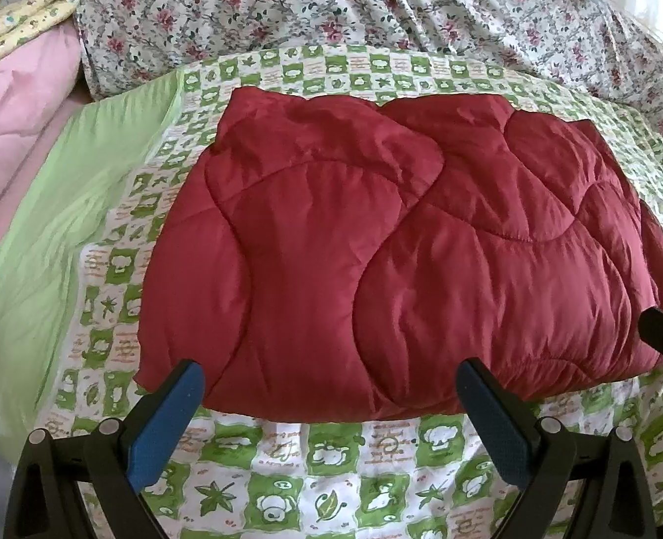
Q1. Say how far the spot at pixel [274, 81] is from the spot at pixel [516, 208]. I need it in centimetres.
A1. 49.0

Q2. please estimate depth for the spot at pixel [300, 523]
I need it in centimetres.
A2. 14.9

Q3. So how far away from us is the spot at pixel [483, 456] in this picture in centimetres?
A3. 18.5

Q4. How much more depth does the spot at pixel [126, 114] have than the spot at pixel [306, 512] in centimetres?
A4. 31.6

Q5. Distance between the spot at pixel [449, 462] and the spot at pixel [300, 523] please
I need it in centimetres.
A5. 11.9

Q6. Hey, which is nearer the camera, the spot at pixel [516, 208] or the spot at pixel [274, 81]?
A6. spot at pixel [516, 208]

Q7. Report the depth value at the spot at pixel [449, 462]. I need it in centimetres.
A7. 18.5

